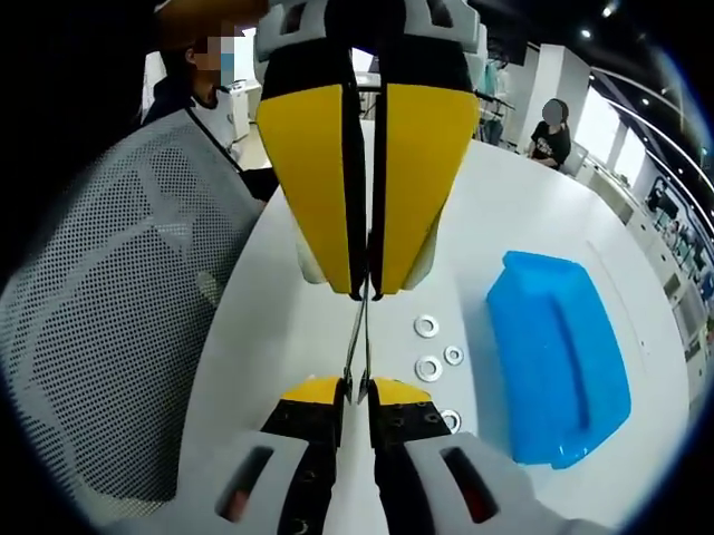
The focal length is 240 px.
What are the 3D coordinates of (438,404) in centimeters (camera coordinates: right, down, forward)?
(5.3, 8.8, 13.4)

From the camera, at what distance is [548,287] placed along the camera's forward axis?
0.591ft

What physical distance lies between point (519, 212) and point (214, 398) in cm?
44.5

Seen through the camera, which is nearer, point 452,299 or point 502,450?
point 502,450

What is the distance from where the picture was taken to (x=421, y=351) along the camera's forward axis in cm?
15.9

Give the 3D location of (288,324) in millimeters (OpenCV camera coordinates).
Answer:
(-53, 39, 166)

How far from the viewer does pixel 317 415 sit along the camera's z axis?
0.07m

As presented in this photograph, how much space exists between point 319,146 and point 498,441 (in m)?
0.19

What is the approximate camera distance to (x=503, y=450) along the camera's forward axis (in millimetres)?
106

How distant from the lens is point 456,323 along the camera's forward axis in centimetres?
17.6

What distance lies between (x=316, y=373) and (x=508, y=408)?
0.14 m

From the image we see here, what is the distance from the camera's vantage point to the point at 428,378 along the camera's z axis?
14.5 centimetres

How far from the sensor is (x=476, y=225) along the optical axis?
26.9 cm

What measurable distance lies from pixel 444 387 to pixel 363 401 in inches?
2.24

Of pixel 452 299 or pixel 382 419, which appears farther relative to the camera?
pixel 452 299

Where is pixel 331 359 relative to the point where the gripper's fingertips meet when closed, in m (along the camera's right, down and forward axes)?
(-0.023, -0.003, 0.026)

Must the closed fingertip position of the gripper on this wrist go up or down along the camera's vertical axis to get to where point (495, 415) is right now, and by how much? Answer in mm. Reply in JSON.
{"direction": "down", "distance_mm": 41}

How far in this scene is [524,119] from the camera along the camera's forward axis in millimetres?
2772

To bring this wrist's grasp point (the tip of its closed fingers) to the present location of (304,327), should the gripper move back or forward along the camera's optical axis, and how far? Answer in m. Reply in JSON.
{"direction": "forward", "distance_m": 0.041}

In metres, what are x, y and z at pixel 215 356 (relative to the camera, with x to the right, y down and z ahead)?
(-0.105, 0.061, 0.141)

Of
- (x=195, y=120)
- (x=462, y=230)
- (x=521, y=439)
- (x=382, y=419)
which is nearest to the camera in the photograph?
(x=382, y=419)

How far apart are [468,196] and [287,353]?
12.62 inches

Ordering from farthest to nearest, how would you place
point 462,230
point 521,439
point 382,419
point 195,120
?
point 462,230 → point 195,120 → point 521,439 → point 382,419

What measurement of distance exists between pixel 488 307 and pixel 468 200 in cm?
18.9

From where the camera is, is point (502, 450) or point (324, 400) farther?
point (502, 450)

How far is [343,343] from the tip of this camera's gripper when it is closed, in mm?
40

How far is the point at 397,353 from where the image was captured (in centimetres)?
15.8
